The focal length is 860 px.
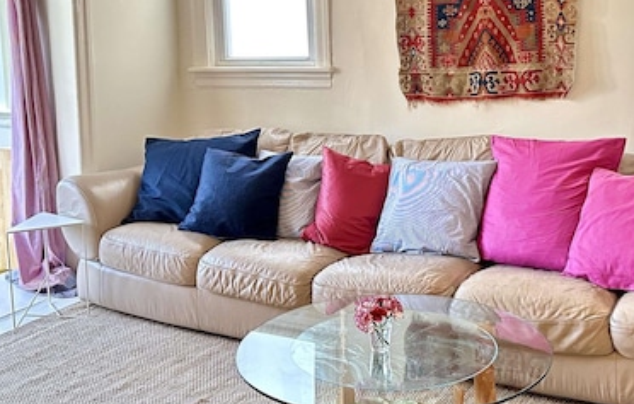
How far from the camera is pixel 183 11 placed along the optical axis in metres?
4.88

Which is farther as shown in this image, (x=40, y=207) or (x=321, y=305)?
(x=40, y=207)

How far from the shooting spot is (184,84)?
16.2 ft

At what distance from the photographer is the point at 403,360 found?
7.60ft

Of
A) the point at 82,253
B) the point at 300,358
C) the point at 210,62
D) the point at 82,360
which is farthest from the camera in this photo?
the point at 210,62

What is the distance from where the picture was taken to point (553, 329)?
9.20 ft

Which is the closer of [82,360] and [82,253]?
[82,360]

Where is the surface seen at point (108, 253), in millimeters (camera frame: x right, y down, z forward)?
(-936, 228, 3958)

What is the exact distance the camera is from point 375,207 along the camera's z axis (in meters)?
3.63

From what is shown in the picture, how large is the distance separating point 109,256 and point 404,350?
1967 mm

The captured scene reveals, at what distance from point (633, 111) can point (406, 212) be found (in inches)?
43.5

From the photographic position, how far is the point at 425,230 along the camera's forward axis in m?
3.38

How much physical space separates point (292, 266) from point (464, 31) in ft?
4.65

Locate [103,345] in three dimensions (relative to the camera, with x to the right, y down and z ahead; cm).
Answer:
(-88, 59, 367)

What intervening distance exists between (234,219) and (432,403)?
1696 mm

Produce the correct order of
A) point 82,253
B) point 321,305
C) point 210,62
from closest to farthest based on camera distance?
point 321,305 → point 82,253 → point 210,62

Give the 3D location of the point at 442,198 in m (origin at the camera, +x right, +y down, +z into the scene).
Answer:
(0.50, -0.01, 3.40)

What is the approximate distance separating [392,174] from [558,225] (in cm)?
79

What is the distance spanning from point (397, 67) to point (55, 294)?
6.72 ft

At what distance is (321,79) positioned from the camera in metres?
4.43

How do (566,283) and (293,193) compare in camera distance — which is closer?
(566,283)

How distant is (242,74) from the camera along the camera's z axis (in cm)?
471

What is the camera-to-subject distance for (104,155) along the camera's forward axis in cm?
452
